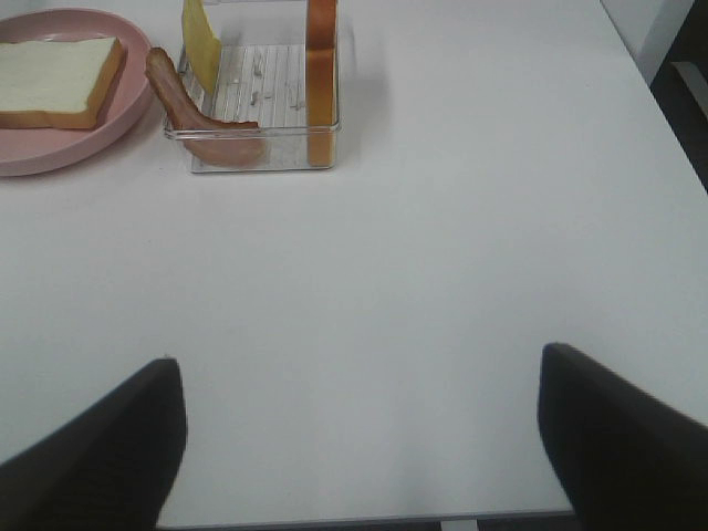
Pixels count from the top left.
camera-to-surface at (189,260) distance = 406 mm
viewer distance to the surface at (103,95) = 485 mm
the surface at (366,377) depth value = 353 mm
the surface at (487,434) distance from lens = 332 mm
